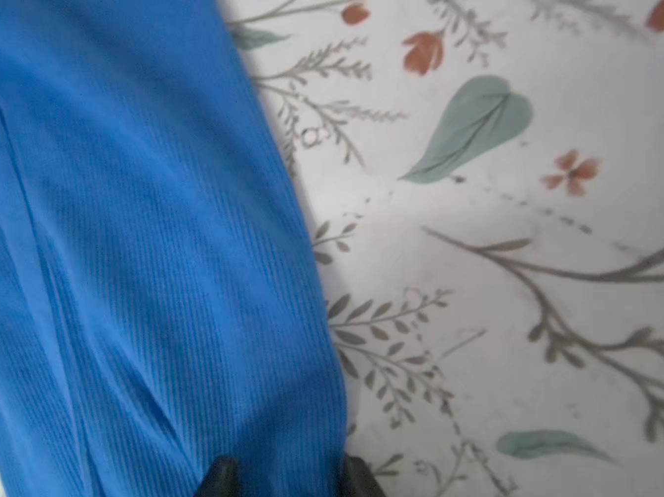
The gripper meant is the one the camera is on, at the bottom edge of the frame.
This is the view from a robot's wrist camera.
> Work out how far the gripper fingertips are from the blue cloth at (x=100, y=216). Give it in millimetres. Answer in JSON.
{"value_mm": 99}
